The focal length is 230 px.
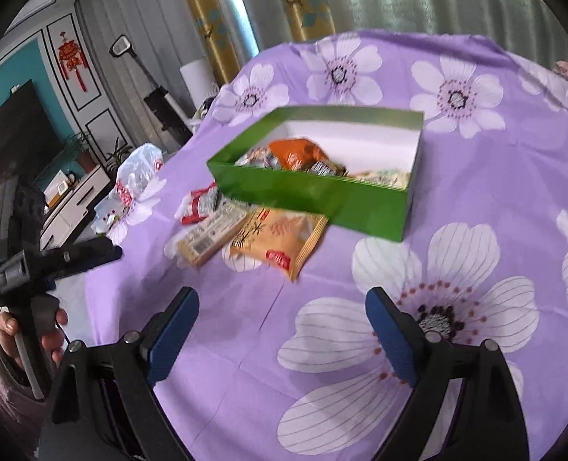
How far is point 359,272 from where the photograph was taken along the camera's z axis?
209 mm

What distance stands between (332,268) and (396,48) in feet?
1.738

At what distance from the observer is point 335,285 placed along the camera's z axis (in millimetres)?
206

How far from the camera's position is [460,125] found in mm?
327

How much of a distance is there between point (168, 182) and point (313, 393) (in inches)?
18.73

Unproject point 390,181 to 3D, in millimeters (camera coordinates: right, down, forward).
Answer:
(125, -57, 245)

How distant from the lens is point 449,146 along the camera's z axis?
0.975ft

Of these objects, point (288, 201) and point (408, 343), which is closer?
point (408, 343)

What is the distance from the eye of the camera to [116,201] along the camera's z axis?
2.679 ft

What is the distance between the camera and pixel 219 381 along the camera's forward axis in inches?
6.49

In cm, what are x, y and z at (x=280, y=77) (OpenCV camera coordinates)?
(-1.0, -44.3, 55.9)

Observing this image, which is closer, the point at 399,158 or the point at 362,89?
the point at 399,158

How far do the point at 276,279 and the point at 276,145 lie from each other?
187mm

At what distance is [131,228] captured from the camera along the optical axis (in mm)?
376

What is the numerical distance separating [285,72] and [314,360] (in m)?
0.673

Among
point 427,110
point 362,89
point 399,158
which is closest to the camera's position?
point 399,158

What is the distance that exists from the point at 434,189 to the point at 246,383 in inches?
11.95

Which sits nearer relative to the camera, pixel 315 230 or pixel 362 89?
pixel 315 230

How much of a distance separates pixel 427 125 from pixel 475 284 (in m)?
0.355

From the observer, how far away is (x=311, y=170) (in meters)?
0.251

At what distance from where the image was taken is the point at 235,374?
0.167 meters

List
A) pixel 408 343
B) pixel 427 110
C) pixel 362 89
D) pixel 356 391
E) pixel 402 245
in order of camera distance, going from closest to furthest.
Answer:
pixel 408 343 → pixel 356 391 → pixel 402 245 → pixel 427 110 → pixel 362 89

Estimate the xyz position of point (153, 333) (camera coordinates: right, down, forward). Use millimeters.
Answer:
(-51, 40, 72)
